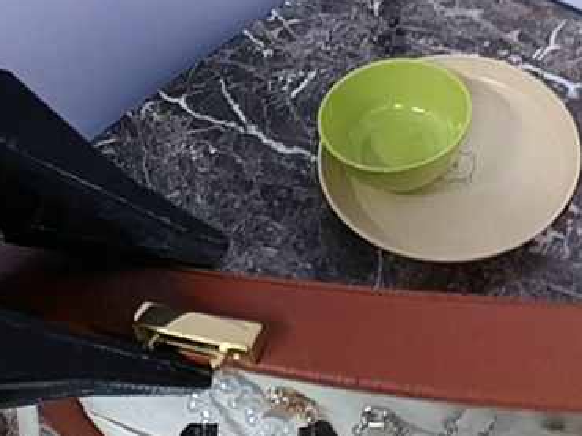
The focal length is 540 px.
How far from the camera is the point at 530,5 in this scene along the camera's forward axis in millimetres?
488

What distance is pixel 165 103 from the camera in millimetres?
541

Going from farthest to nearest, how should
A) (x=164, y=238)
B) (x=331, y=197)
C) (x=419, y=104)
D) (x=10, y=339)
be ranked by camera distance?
(x=419, y=104) → (x=331, y=197) → (x=164, y=238) → (x=10, y=339)

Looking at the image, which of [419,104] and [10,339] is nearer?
[10,339]

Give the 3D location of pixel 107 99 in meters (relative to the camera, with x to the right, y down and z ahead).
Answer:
(-0.210, -0.134, 0.583)

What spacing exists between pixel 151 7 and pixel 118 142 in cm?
16.1

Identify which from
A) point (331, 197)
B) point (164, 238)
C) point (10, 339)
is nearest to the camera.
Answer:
point (10, 339)

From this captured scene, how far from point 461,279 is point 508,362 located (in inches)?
10.18

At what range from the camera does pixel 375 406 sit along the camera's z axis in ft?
0.48

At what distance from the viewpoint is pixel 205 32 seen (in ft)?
2.02

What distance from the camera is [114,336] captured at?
0.427 ft

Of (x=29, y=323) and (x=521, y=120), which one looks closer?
(x=29, y=323)

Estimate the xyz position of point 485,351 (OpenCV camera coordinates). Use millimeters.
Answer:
(42, 29, 108)

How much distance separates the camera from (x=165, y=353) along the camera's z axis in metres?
0.12

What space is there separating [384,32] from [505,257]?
27.6cm

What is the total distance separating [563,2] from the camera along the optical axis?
0.50 m

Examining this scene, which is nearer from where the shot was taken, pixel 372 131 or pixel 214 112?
pixel 372 131

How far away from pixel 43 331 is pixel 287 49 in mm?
480

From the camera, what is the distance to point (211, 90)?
20.96 inches

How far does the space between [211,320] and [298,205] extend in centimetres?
30.3

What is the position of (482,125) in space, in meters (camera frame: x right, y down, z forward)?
(0.154, -0.072, 0.411)

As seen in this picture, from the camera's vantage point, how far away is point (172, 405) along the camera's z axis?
0.18 meters

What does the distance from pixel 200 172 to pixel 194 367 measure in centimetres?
35.9
